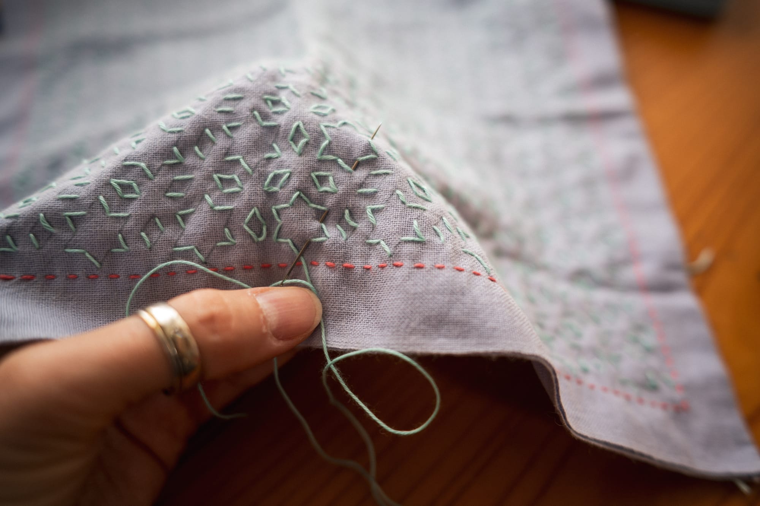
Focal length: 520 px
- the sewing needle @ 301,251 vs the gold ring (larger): sewing needle
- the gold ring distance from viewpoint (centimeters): 11.0
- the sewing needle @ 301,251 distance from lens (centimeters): 12.9
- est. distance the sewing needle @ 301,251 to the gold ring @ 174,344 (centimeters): 3.6
